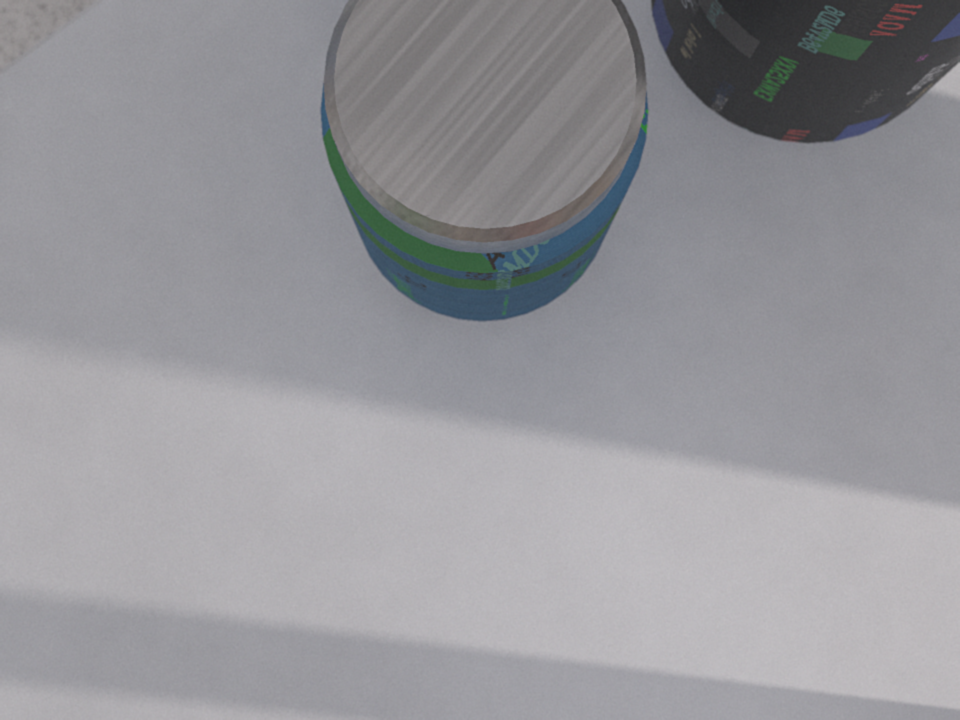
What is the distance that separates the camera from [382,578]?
1.113ft

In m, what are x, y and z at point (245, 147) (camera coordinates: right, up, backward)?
(-0.056, 0.050, -0.349)

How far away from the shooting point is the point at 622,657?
0.338m

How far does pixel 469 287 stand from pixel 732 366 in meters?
0.085

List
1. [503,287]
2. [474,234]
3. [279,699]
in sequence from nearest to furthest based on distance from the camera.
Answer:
[474,234]
[503,287]
[279,699]

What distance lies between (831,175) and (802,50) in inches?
2.73

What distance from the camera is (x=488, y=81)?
25.1 centimetres

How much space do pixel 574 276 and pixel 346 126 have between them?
0.086 m

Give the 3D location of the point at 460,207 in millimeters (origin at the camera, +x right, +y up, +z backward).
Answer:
(-3, 26, -249)

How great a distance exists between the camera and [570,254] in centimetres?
27.6

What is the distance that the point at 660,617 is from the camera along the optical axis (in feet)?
1.110

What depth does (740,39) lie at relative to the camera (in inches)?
11.72

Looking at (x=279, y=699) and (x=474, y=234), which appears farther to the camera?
(x=279, y=699)

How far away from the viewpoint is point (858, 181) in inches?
13.73

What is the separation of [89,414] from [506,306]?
0.103 meters

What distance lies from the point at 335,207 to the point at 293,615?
96mm

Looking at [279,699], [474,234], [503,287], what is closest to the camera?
[474,234]

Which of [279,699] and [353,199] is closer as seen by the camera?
[353,199]

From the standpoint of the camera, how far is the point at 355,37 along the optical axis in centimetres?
25.2

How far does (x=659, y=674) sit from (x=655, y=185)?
0.114 metres

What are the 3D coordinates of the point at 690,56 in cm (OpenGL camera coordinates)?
(4.7, 6.8, -33.0)

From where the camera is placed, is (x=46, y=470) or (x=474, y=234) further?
(x=46, y=470)

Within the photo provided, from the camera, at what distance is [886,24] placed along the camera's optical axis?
261 mm
